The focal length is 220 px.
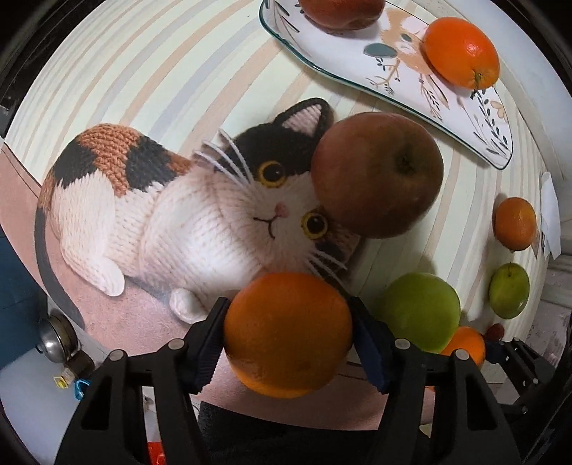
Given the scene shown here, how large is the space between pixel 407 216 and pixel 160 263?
5.18 inches

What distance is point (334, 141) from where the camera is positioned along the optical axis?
82mm

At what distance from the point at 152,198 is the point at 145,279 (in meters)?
0.05

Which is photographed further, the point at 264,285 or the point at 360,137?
the point at 264,285

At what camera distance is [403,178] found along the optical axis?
71 mm

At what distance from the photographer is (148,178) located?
110mm

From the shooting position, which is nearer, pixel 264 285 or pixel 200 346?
pixel 200 346

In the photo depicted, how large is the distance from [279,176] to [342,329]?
0.09 metres

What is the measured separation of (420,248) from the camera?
0.14 meters

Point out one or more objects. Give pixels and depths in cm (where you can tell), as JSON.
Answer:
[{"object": "green apple", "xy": [419, 311], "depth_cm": 9.2}, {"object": "brownish-red apple", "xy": [376, 175], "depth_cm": 7.2}, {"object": "red apple", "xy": [339, 13]}, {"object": "paper card", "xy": [551, 218]}, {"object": "flowered white plate", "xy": [474, 122]}]

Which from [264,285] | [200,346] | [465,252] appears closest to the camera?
[200,346]

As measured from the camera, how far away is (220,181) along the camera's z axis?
11.6cm

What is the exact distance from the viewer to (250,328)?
0.08 m

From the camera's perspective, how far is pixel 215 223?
0.12 m

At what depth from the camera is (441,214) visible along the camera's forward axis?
0.14m

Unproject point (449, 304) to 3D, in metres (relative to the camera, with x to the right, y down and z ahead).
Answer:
(0.086, 0.033, 0.090)

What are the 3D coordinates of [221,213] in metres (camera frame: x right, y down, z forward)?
(-0.037, -0.016, 0.118)
